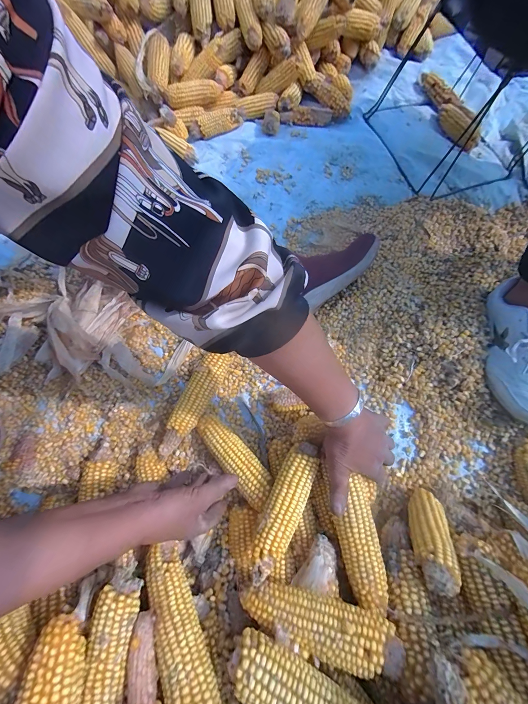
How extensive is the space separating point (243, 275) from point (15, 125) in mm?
126

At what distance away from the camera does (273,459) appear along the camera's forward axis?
1.389 feet

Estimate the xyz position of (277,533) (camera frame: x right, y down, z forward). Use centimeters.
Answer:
(1.6, 21.5, 32.8)

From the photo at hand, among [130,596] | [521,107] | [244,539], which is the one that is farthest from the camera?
[521,107]

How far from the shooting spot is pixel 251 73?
716 millimetres

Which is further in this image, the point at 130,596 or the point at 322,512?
the point at 322,512

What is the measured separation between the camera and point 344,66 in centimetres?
77.1

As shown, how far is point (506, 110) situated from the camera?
0.851 meters

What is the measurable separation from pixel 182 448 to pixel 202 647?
238 mm

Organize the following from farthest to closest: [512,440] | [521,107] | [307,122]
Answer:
[521,107] > [307,122] > [512,440]

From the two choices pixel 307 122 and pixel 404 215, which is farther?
pixel 307 122

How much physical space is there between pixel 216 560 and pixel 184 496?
14.8 centimetres

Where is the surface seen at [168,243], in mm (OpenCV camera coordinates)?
(-55, -63, 160)

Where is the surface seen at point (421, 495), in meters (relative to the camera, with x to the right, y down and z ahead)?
(0.227, 0.206, 0.398)

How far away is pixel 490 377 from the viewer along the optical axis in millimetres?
458

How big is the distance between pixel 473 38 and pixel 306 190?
0.374 metres

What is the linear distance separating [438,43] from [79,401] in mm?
1413

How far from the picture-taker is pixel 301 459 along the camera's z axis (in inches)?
14.56

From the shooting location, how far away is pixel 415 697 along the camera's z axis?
26.1cm

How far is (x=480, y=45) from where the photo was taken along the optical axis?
1.668 feet

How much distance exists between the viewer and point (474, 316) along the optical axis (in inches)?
19.18

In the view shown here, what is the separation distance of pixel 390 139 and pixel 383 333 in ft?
1.850

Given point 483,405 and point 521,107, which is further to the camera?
point 521,107
